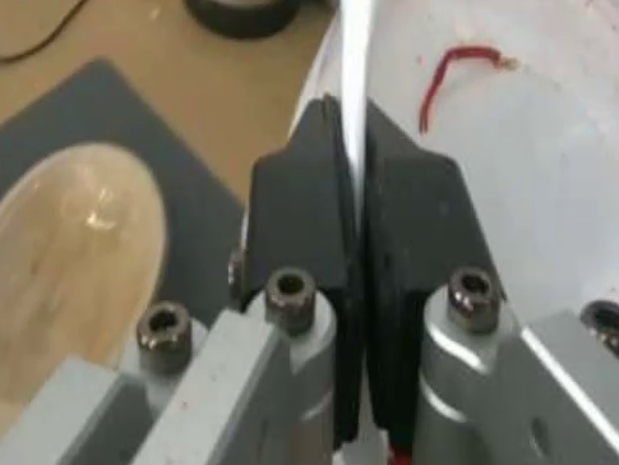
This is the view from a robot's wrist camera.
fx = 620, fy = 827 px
**Determine whether the surface at (x=345, y=210) or the surface at (x=139, y=115) is closer to the camera.**
Pretty sure it's the surface at (x=345, y=210).

**Give the depth of the surface at (x=453, y=434) relative to the camera. In inches, please. No need to be exact.**
4in from the camera.

**Compute the depth of the surface at (x=340, y=253) in camera coordinates. In inches, please. No need to be exact.**
It's roughly 4in from the lens.

**If you stretched a string from the surface at (x=557, y=268) straight to the surface at (x=340, y=253), how long would it be in inches? No need to be exact.**
Around 5in.

**Going by depth from the camera, is the surface at (x=470, y=391) the nearer one relative to the surface at (x=557, y=268)?**
Yep

**Estimate how far the surface at (x=470, y=391) lies from the surface at (x=175, y=164) in the physical scene. In inches, please. No need to be exact.**
roughly 23in

**In this picture, how far from the camera is the surface at (x=175, y=164) in inches? No need to be exact.**
25in.

